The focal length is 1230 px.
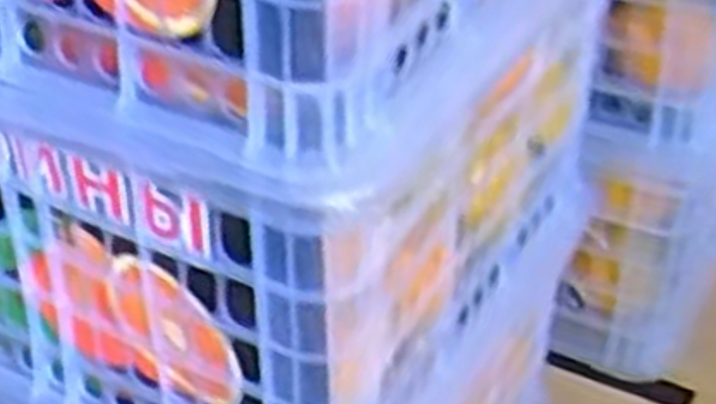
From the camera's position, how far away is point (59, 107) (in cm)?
45.3

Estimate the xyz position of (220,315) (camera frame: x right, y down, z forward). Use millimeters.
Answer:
(-52, 43, 461)

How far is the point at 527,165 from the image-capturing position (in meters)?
0.594

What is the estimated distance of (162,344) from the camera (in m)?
0.495

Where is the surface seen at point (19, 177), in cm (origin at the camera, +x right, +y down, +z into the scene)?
(-13.6, -1.0, 48.9)

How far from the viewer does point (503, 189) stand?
0.571m

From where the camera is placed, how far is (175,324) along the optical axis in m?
0.481

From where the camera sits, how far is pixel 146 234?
0.462m

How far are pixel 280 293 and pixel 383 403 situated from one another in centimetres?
9.0

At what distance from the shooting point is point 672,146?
0.691 metres

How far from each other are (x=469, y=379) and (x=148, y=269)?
20.9cm

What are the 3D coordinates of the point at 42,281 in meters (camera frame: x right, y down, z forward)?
(-0.136, 0.034, 0.521)

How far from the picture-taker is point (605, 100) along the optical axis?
715mm

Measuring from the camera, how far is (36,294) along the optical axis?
0.528 meters

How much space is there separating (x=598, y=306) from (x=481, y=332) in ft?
0.669

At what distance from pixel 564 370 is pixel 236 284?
1.404ft
